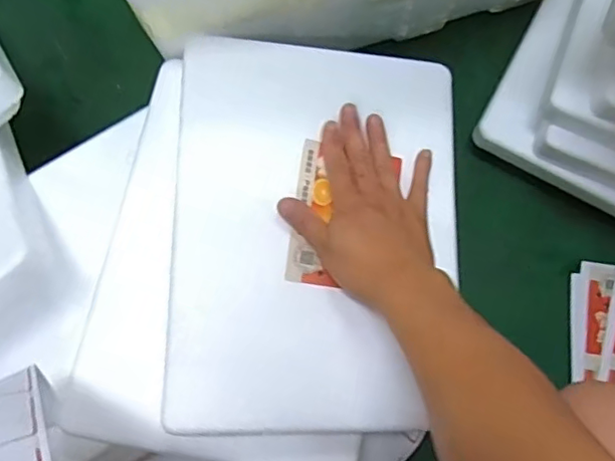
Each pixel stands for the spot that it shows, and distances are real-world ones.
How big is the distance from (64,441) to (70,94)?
394 mm

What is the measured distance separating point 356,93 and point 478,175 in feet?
0.598

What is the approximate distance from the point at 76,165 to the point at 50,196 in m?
0.039

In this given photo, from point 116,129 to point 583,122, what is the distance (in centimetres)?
45.8

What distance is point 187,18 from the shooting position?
1.685ft

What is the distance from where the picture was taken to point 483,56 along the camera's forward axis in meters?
0.702

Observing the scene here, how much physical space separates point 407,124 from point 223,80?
177 millimetres

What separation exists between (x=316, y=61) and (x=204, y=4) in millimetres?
118

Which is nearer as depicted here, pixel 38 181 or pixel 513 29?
pixel 38 181

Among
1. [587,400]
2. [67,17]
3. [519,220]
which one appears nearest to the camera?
[587,400]

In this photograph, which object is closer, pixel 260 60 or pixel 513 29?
pixel 260 60

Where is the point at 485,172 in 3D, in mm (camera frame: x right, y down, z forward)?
(200, -65, 658)

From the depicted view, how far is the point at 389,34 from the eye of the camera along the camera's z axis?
674 millimetres

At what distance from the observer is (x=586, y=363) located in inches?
25.54

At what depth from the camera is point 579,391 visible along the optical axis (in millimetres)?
439

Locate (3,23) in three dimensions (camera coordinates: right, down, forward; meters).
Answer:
(-0.388, -0.265, 0.770)

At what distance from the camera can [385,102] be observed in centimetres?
57.0

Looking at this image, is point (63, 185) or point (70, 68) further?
point (70, 68)

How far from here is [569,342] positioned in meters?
0.657

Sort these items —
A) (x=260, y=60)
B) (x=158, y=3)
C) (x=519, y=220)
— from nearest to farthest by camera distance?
(x=158, y=3) → (x=260, y=60) → (x=519, y=220)

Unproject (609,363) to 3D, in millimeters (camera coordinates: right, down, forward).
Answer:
(334, 146, 649)

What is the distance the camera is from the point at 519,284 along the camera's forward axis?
0.663 meters

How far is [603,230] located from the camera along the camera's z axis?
2.172 feet
